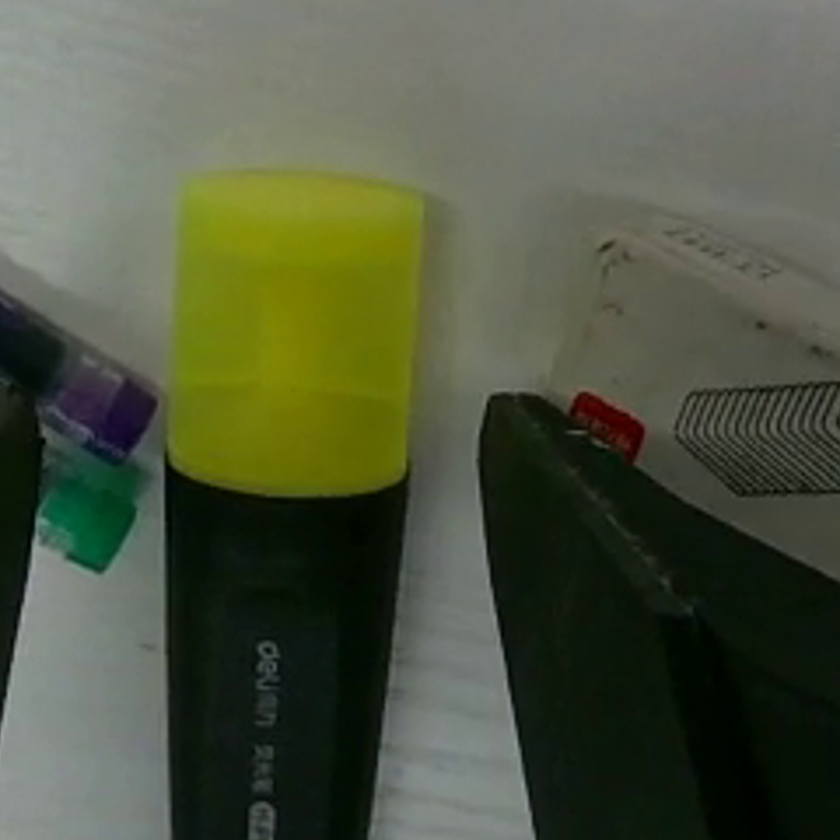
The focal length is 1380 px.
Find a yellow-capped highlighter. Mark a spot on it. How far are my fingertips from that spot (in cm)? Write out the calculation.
Where the fingertips would meet: at (254, 422), depth ≈ 14.9 cm
Yellow-capped highlighter: at (302, 267), depth ≈ 13.9 cm
Forward = object depth - fingertip depth = 13.9 - 14.9 = -1.0 cm
Right of the fingertips ≈ 0.5 cm
Down from the fingertips ≈ -1.7 cm
Straight-line distance = √(forward² + right² + down²) = √((-1.0)² + 0.5² + (-1.7)²) = 2.0 cm
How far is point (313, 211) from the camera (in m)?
0.142
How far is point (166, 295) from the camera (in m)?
0.158
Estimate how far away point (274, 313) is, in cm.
14.0
